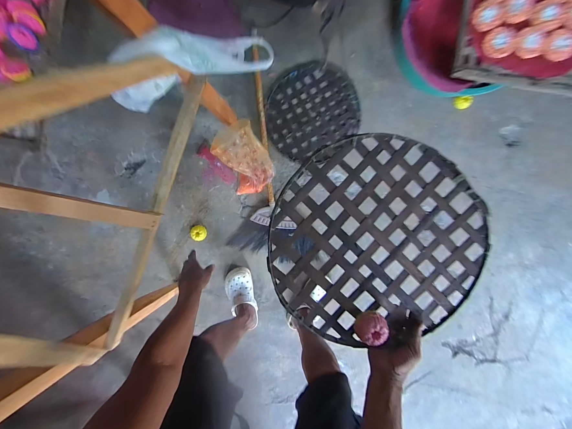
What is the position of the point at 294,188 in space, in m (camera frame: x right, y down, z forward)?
(0.015, -0.047, 0.458)

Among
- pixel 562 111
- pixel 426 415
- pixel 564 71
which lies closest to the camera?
pixel 564 71

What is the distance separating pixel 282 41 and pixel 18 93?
92.6 centimetres

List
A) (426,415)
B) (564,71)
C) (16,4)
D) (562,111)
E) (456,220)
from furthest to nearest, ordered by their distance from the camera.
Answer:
(426,415) → (562,111) → (564,71) → (16,4) → (456,220)

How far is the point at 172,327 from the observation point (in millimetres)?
460

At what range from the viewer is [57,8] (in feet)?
2.31

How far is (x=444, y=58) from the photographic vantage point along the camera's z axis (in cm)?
82.2

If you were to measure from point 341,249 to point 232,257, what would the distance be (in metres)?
0.63

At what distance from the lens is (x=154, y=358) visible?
37.3 cm

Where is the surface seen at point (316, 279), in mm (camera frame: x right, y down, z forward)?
(57, 122, 485)

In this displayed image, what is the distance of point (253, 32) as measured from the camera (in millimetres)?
924

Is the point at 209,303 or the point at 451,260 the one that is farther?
the point at 209,303

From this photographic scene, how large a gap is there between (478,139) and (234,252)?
3.427ft

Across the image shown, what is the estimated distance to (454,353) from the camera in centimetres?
103.5

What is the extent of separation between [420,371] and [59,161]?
5.318ft

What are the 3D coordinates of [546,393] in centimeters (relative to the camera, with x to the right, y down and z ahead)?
(102.0, 70.2, 101.2)

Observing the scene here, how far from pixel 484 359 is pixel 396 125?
3.239ft

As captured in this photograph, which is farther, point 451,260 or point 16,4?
point 16,4

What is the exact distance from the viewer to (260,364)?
99.0cm

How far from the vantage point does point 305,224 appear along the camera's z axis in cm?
46.8

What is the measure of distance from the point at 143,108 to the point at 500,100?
1.19 metres

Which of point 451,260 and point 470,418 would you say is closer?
point 451,260

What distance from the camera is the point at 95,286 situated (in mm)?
1007
